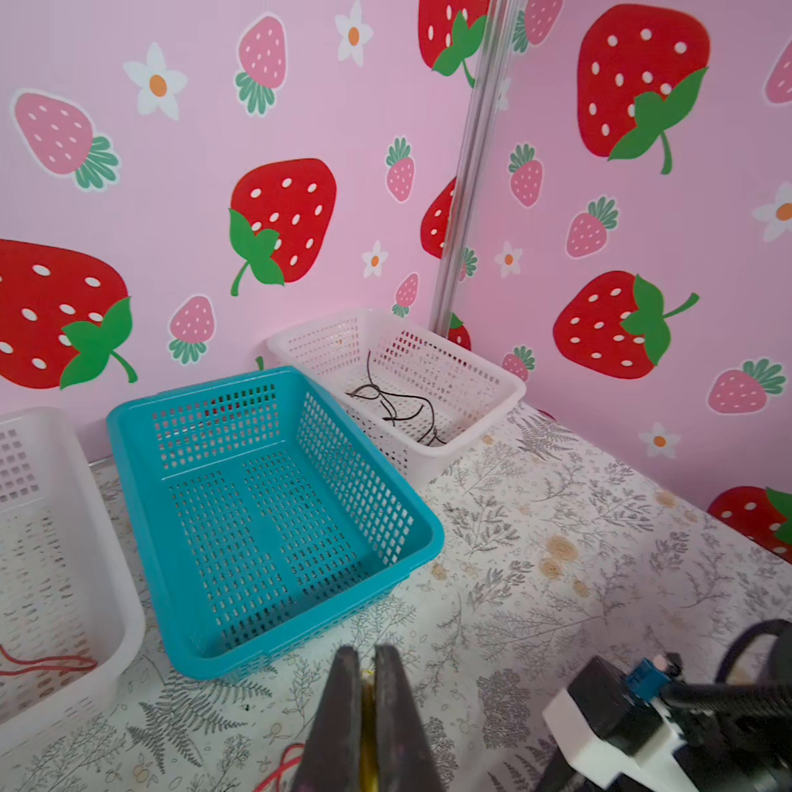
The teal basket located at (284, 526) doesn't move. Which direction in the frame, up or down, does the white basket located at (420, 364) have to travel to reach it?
down
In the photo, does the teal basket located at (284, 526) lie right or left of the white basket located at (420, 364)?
left
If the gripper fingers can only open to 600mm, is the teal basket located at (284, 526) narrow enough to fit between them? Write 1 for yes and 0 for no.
1
